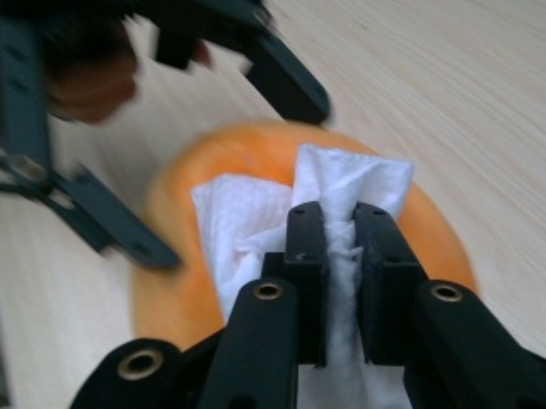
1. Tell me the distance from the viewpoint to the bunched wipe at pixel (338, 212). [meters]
That's 0.102 meters.
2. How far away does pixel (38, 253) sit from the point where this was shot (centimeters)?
The camera is 21.4 centimeters from pixel (38, 253).
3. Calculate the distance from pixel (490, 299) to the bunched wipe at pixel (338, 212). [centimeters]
The distance is about 14.2 centimeters.
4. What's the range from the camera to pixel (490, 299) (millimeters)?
Maybe 191 millimeters.
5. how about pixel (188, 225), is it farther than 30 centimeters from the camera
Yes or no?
No.
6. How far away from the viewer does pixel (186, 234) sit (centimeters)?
Approximately 10.6 centimeters.
